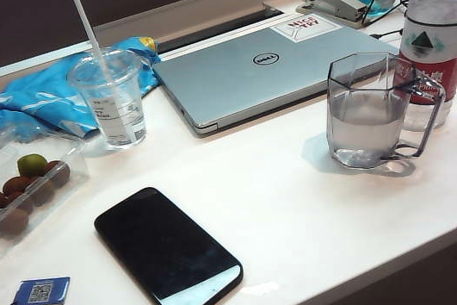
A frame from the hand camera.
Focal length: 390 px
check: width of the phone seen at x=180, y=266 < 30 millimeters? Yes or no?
No
